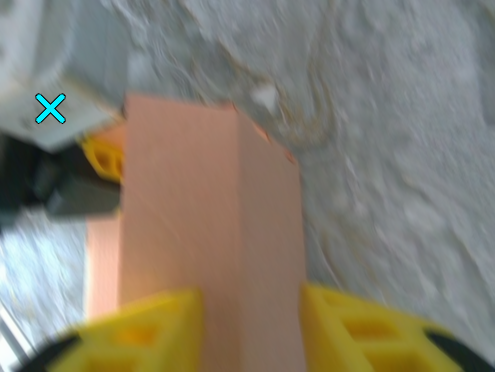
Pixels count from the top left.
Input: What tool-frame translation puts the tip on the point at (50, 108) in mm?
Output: 64mm left, 53mm up and 28mm forward, relative to the hand.
